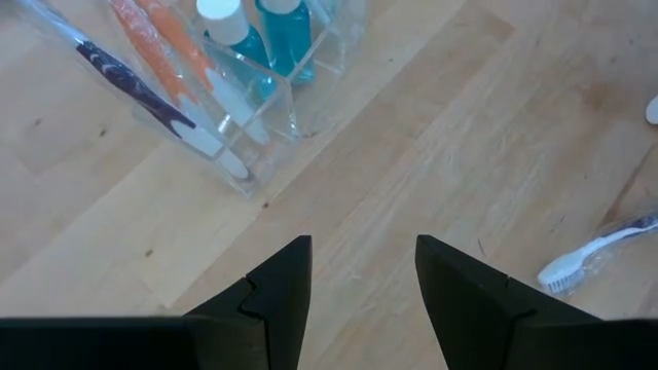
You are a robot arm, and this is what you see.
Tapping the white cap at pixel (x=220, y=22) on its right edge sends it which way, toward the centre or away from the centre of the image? away from the centre
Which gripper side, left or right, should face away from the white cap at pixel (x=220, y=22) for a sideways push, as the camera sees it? right
